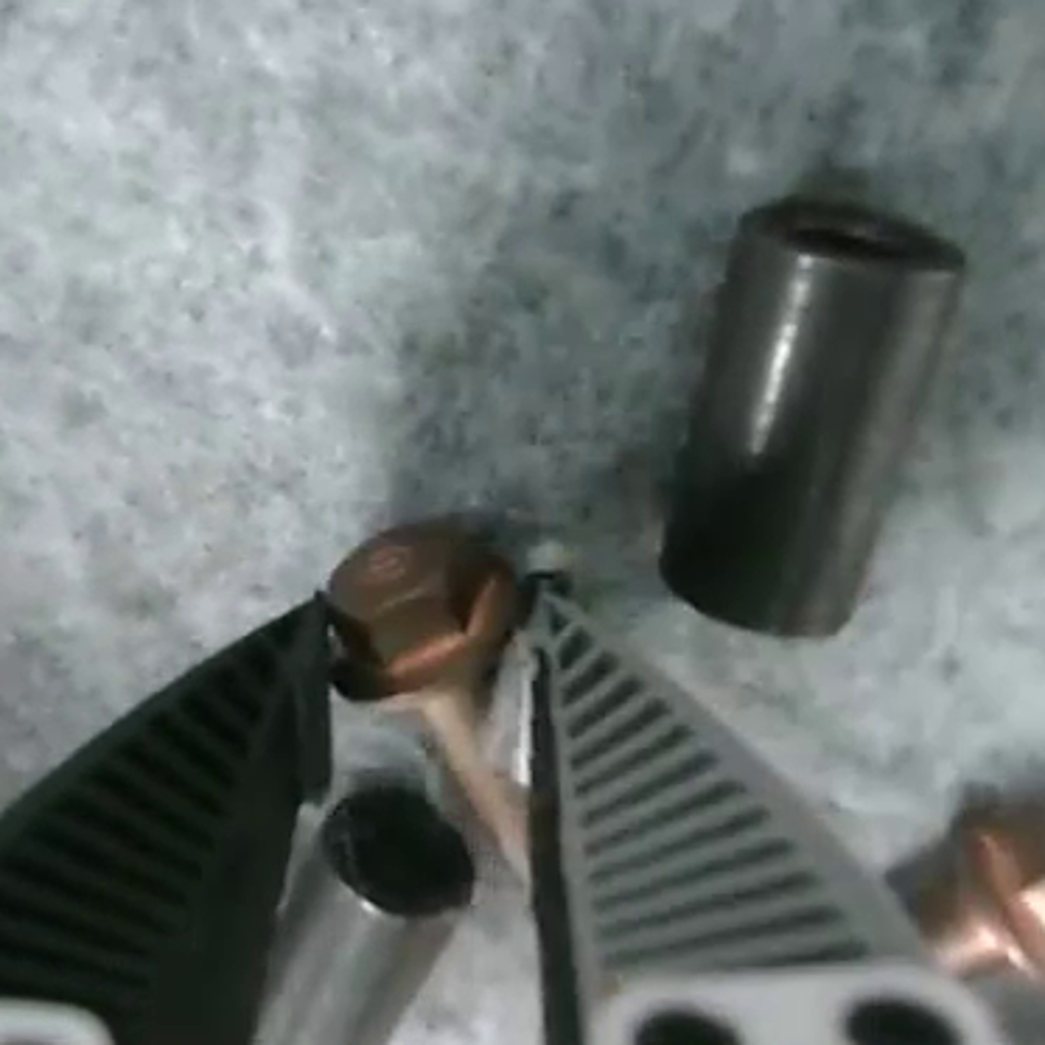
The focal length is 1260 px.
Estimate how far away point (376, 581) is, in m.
0.118
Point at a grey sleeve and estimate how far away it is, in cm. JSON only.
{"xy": [360, 939], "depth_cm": 13.2}
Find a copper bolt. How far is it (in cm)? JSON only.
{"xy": [416, 586], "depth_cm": 11.5}
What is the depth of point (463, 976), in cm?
15.1
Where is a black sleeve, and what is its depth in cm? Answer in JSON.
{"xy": [808, 416], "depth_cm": 10.3}
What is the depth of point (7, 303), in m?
0.118
